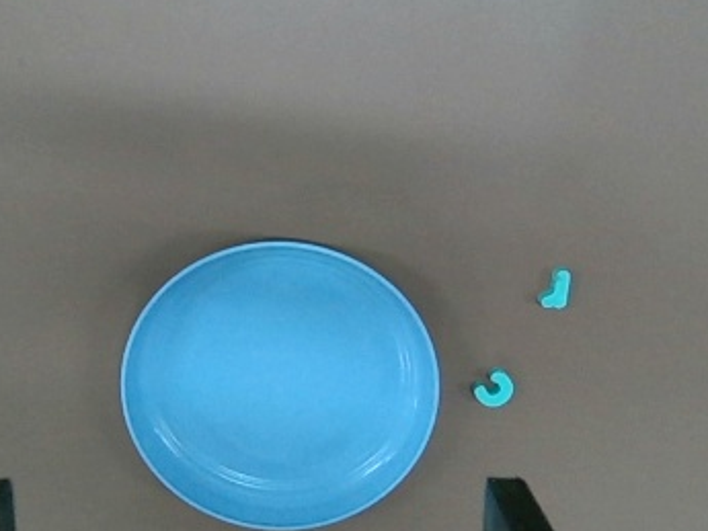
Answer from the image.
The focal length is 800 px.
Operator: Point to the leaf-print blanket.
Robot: no leaf-print blanket in this image
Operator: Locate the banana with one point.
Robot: no banana in this image
